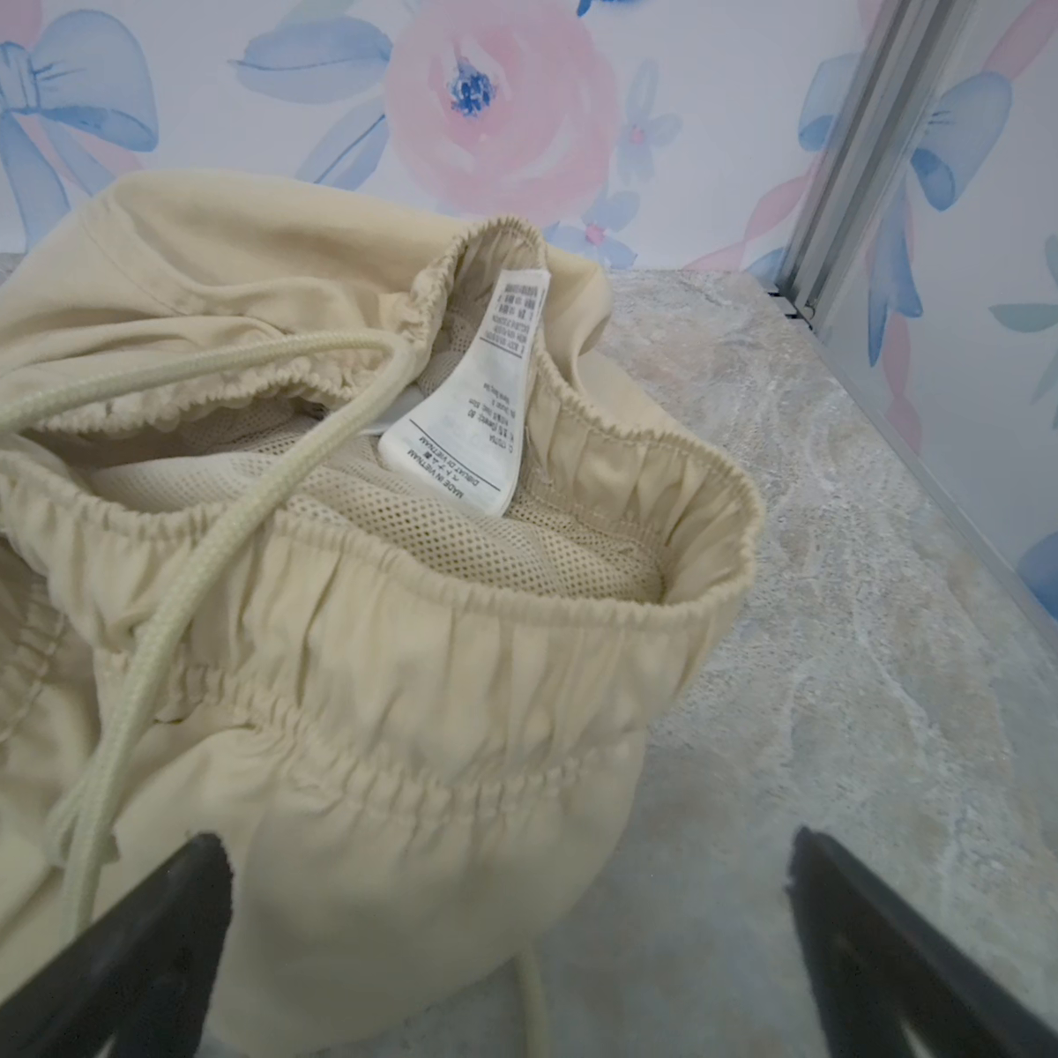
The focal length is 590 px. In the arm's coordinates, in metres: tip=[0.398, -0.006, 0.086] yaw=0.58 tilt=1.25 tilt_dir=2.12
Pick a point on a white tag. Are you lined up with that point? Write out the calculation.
White tag: pixel (453, 443)
Where the gripper would land, going straight down: (495, 914)
Gap right in the picture ≈ -0.015 m
Gap up in the picture ≈ 0.105 m
Picture right, in the arm's axes = (cos(yaw), sin(yaw)) = (cos(0.58), sin(0.58)) = (0.836, 0.548)
Picture up, in the arm's axes = (-sin(yaw), cos(yaw)) = (-0.548, 0.836)
Move = gap right × picture right + gap up × picture up = -0.015 × (0.836, 0.548) + 0.105 × (-0.548, 0.836) = (-0.070, 0.080) m
New position = tip + move = (0.398, -0.006) + (-0.070, 0.080) = (0.328, 0.074) m
Distance to move = √((-0.070)² + 0.080²) = 0.106 m
Lined up (within 0.02 m)? 0.106 ≥ 0.02, so no
